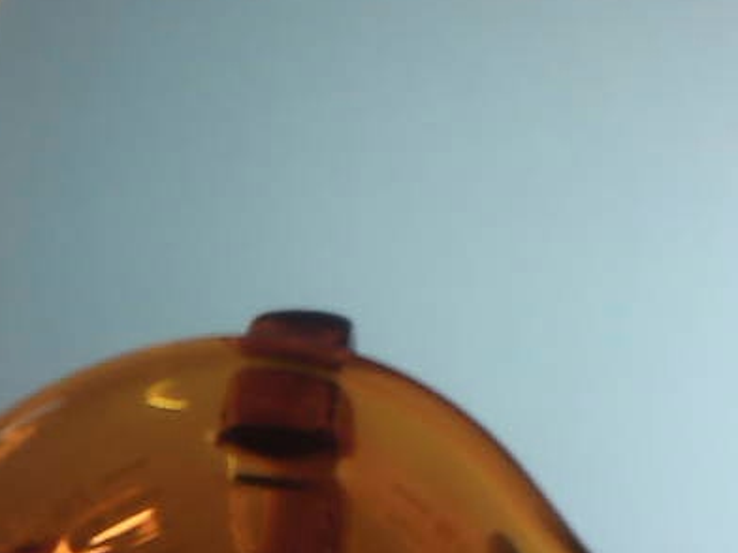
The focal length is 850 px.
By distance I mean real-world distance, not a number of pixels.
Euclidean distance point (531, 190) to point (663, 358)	12cm
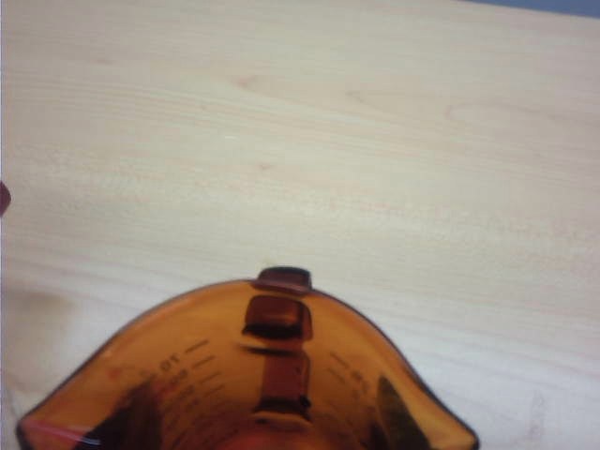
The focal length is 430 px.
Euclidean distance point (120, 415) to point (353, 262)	12cm
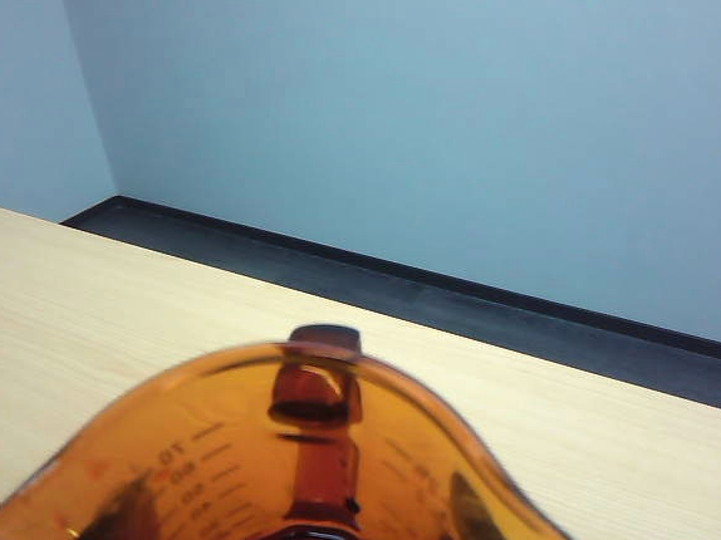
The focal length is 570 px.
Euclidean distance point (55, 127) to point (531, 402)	222cm
